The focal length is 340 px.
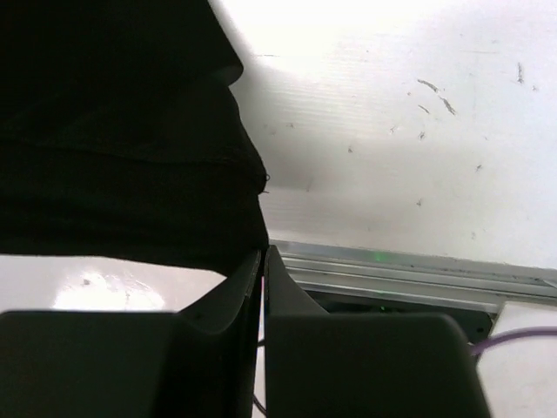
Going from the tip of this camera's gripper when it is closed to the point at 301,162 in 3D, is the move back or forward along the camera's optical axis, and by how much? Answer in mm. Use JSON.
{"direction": "forward", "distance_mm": 130}

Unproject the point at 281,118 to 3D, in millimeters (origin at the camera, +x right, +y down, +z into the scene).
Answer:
(2, -74, 265)

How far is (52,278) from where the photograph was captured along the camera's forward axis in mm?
378

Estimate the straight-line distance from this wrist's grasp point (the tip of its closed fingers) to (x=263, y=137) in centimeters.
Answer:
14.7

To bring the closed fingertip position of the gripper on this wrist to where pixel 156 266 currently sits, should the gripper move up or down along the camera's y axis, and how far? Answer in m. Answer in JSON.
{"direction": "down", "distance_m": 0.037}

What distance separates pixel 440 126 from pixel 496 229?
0.105 meters

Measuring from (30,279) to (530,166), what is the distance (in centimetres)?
50.3

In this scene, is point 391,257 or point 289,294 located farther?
point 391,257

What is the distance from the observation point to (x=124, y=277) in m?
0.362

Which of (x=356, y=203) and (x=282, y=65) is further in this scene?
(x=356, y=203)

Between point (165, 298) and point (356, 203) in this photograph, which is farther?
point (165, 298)

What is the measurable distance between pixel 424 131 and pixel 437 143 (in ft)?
0.046

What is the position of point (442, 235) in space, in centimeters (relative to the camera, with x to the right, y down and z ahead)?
(14.1, 1.8, 29.2)

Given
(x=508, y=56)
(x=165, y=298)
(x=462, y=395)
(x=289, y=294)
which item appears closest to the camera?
(x=462, y=395)

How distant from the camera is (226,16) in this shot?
23.6 cm

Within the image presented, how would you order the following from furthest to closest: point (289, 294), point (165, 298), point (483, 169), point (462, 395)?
point (165, 298) → point (483, 169) → point (289, 294) → point (462, 395)

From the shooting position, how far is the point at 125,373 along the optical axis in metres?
0.030

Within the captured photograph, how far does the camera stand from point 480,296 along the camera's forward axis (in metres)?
0.314

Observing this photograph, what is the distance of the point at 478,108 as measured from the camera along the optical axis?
24.1 centimetres

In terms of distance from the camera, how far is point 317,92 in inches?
9.91

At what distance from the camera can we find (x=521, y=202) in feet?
0.883

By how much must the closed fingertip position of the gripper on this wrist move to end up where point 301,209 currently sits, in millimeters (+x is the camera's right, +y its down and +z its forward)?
(26, -21, 150)

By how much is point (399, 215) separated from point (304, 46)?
15.5cm

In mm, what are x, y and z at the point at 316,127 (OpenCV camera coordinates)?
(29, -67, 264)

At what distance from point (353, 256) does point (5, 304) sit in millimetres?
418

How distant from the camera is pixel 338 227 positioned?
30.3 centimetres

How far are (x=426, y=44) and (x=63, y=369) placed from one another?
26.3 cm
